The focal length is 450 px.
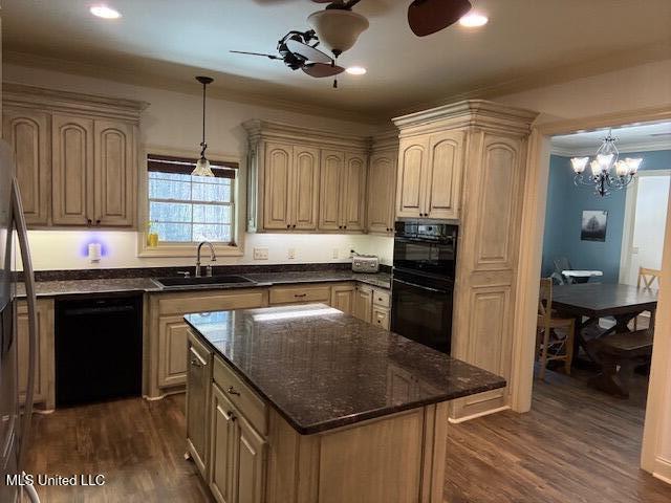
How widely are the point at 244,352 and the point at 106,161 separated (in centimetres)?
237

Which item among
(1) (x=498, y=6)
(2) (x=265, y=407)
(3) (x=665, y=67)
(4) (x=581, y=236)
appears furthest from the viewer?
(4) (x=581, y=236)

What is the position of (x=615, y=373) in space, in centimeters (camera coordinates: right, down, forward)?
(259, 113, 415)

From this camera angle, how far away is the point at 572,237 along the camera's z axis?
23.5ft

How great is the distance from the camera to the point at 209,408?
2.28m

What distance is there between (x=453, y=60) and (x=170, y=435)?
3235 mm

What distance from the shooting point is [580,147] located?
6.92m

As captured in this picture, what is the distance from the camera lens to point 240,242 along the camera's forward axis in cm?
445

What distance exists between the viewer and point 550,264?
7.12 m

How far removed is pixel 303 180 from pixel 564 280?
15.1ft

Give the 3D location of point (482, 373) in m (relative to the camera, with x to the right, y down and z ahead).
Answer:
(0.61, 0.51, 1.87)

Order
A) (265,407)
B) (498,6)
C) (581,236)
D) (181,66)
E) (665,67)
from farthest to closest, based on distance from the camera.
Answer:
(581,236) > (181,66) > (665,67) > (498,6) > (265,407)

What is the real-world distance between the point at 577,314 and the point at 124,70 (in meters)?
4.63

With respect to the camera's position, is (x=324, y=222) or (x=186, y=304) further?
(x=324, y=222)

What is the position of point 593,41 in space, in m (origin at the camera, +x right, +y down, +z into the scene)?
(1.54, -1.26, 2.69)

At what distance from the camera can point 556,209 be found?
7145mm

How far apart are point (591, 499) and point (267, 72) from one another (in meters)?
3.60

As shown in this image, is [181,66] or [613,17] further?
[181,66]

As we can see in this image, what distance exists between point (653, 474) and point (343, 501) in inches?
93.2

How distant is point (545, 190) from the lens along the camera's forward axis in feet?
11.6

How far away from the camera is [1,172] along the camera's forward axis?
1.09 m

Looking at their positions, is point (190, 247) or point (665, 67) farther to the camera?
point (190, 247)

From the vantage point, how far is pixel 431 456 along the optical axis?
1788 mm
